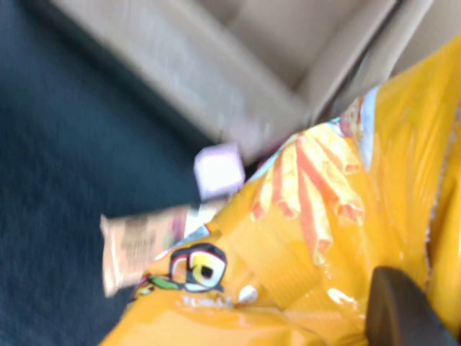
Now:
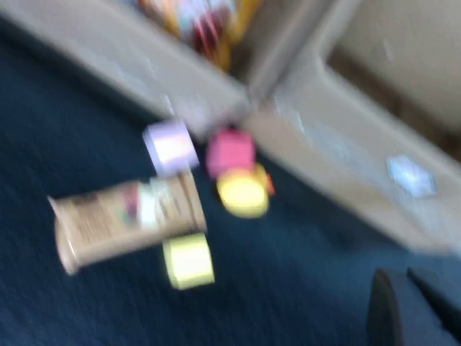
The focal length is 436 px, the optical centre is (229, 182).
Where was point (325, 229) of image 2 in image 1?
hidden
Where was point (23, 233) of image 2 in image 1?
[75, 247]
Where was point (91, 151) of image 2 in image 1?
[146, 174]
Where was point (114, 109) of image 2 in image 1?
[171, 137]
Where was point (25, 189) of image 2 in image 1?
[82, 205]
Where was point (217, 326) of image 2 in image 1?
out of view
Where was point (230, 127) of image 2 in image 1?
hidden
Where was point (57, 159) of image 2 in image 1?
[114, 179]
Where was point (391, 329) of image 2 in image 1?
on the gripper
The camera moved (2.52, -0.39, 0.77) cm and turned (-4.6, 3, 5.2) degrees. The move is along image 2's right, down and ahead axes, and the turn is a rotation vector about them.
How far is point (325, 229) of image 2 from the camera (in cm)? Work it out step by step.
In image 1: hidden, so can't triangulate
Depth ≈ 49.6 cm
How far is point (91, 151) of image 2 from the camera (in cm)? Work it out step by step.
In image 1: (146, 174)
Lens distortion: small
With the camera's turn undone = (146, 174) rotated by (4.6, -3, -5.2) degrees = (120, 147)
Shift in x = 120 − 91 = 29 px
Pixels from centre = 120 − 229 = -109 px
Depth = (focal length × move right − pixels from centre × move ahead) ÷ shift = (436 × 2.52 − (-109) × 0.77) ÷ 29 = (1098.72 − (-83.93)) ÷ 29 = 1182.65 ÷ 29 = 40.8 cm
